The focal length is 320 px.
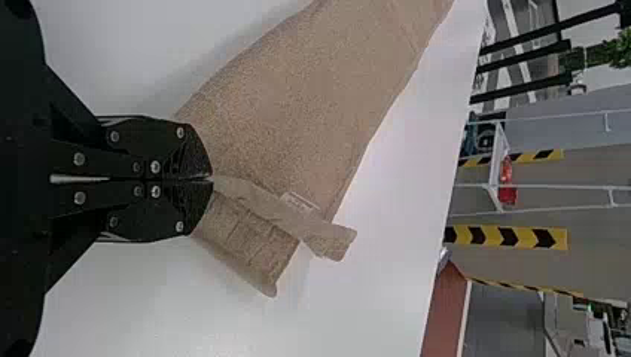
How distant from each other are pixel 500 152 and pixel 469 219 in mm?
506

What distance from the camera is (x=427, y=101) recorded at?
54.2 centimetres

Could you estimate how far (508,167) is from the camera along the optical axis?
82.65 inches

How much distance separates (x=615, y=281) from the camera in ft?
6.515

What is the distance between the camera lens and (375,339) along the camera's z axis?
380mm

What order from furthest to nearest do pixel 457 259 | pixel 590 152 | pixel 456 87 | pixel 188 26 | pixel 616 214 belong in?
1. pixel 457 259
2. pixel 590 152
3. pixel 616 214
4. pixel 456 87
5. pixel 188 26

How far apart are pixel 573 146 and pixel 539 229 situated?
0.708 metres

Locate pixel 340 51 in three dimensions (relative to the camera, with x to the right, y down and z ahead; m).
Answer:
(0.022, -0.139, 0.357)

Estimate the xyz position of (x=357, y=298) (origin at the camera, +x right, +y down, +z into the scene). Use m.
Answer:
(0.042, 0.136, 0.361)

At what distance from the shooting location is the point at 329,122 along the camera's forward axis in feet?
1.109

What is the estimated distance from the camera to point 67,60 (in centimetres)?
18.2

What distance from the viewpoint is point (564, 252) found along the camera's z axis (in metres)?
1.943

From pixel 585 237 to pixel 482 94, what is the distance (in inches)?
42.81

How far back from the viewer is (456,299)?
8.578ft

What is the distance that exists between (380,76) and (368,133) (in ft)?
0.278

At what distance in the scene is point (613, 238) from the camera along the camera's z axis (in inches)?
68.40

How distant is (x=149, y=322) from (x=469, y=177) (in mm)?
2610

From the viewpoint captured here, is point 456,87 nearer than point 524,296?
Yes

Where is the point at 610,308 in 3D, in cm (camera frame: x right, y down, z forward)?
(692.7, 314.0, 766.1)

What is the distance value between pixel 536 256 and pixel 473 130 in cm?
112.0

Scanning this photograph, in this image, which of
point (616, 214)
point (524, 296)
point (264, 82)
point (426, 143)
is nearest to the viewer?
point (264, 82)

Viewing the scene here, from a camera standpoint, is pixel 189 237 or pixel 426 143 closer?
pixel 189 237
